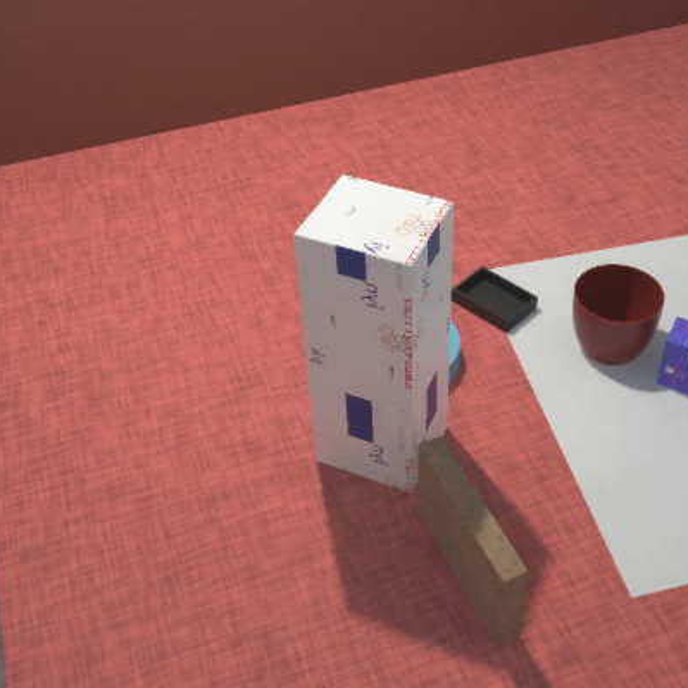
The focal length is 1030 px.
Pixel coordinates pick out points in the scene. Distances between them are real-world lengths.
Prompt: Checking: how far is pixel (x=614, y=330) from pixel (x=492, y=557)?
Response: 28 centimeters

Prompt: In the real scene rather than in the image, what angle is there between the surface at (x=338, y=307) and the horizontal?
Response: 90°

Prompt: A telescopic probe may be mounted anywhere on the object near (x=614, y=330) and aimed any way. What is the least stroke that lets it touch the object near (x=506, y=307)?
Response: 5 centimeters

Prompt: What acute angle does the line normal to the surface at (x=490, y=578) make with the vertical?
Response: 89°

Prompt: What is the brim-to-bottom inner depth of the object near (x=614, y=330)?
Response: 6 centimeters

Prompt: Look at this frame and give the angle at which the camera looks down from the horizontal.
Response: 44°

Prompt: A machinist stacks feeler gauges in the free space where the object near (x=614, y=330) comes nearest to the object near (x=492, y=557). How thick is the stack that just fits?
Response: 21 centimeters

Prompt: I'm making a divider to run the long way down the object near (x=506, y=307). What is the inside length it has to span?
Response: 6 centimeters

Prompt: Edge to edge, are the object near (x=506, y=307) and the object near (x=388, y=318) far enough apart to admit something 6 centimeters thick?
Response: yes

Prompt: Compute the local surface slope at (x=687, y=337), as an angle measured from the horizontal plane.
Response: 1°

